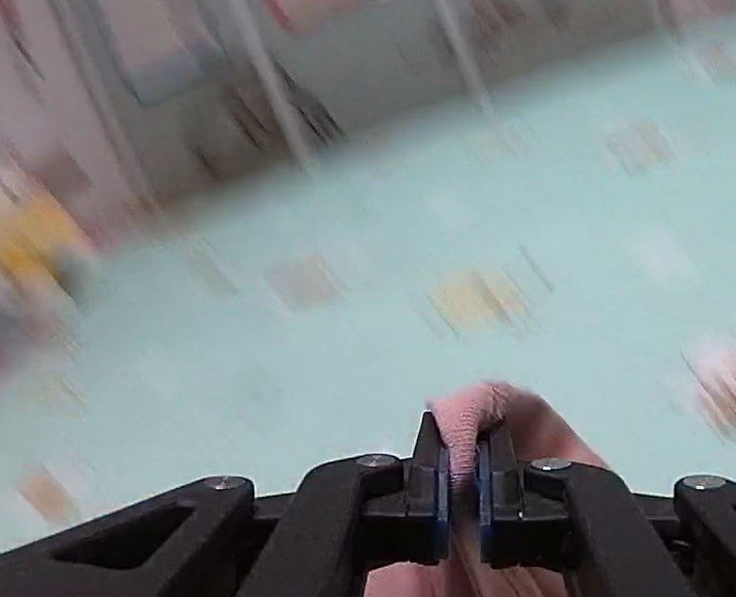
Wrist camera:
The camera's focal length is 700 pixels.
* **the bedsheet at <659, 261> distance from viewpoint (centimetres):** 65.7
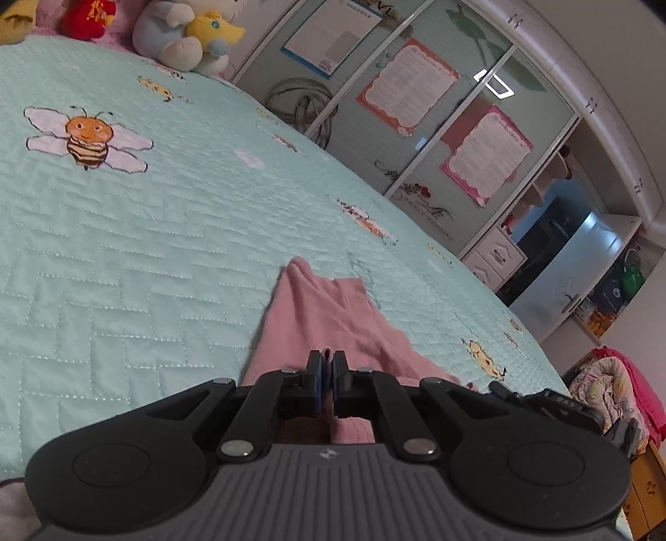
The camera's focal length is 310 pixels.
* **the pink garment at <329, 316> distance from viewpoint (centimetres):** 21.0
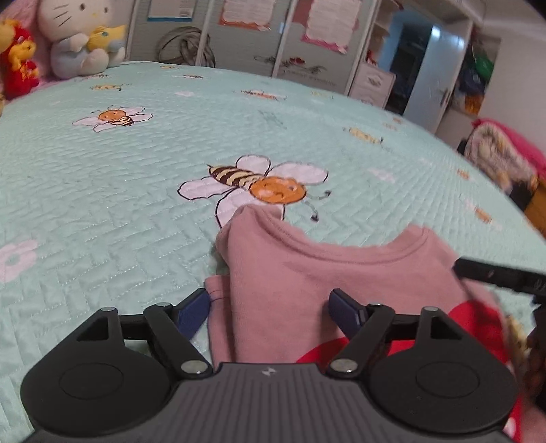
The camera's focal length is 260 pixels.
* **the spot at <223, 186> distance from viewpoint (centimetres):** 25.7
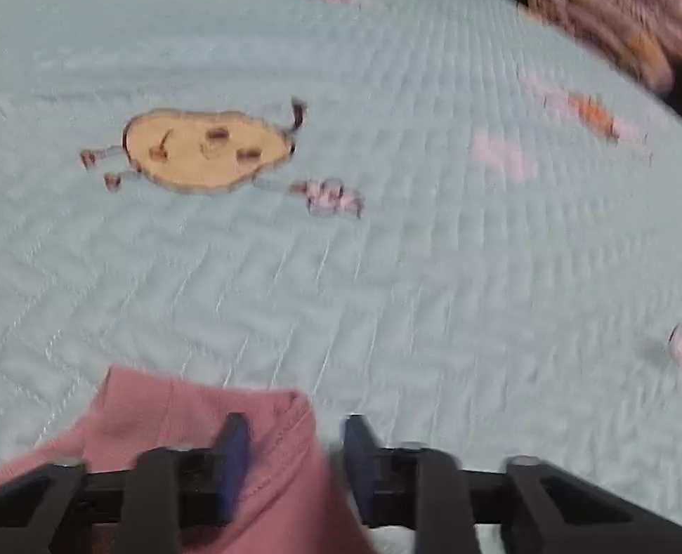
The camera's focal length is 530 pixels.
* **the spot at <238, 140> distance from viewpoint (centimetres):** 27.3
